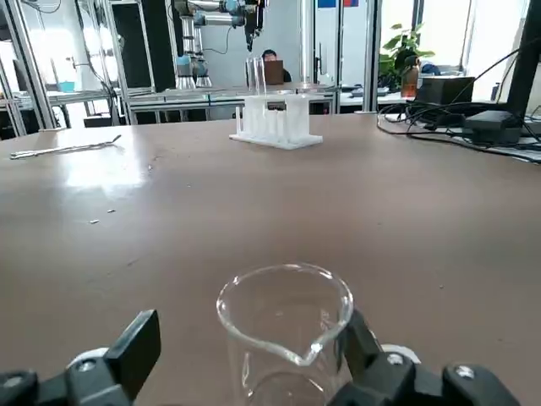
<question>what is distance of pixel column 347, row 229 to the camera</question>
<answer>12.1 inches</answer>
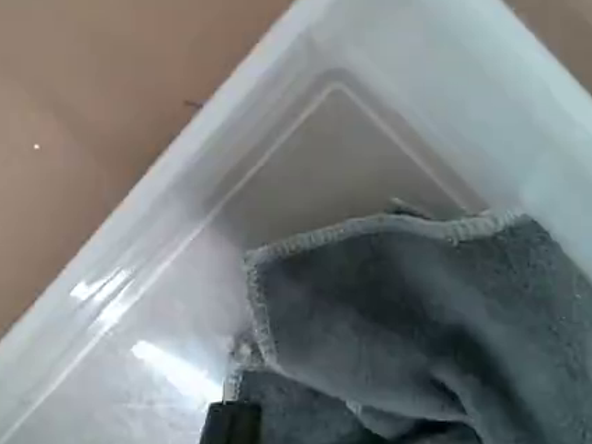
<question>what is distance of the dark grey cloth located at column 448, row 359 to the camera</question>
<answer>7.1 inches</answer>
